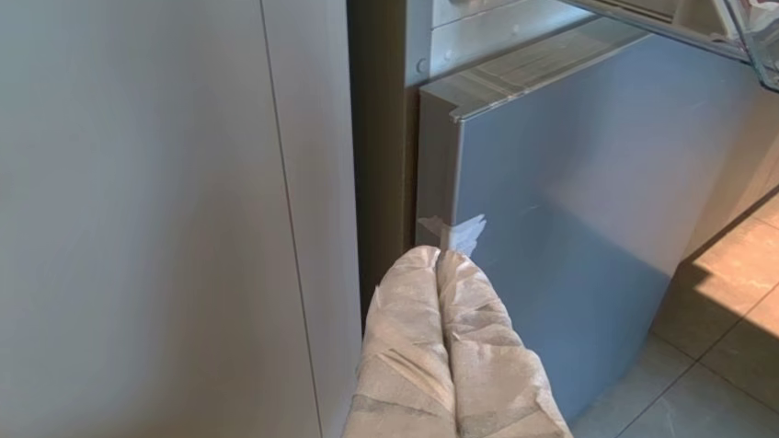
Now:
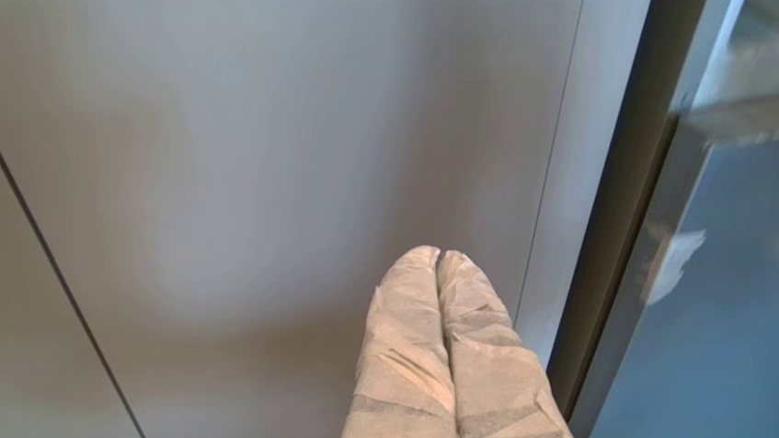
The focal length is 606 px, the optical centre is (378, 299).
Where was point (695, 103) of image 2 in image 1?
[432, 69]
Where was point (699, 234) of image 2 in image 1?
[477, 219]
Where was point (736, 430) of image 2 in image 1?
[565, 387]
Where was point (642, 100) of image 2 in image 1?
[373, 79]
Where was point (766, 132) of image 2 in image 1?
[514, 89]
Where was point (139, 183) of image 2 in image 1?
out of view
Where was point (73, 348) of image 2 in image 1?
out of view
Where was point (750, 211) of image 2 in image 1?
[522, 179]
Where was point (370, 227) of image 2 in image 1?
[65, 319]
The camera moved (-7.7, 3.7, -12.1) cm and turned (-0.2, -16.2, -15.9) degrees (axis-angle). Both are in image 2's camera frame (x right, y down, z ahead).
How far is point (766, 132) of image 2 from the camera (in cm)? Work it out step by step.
Match in image 1: (514, 89)
Lens distortion: small
Corrected for the turn = (514, 89) rotated by (0.2, 16.2, 15.9) degrees = (773, 136)
Shift in x = 773 - 766 = 7 px, too small to triangulate
Depth by eye ≈ 52.7 cm
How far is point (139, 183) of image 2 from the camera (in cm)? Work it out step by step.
Match in image 1: out of view, so can't triangulate
Depth by eye ≈ 46.1 cm
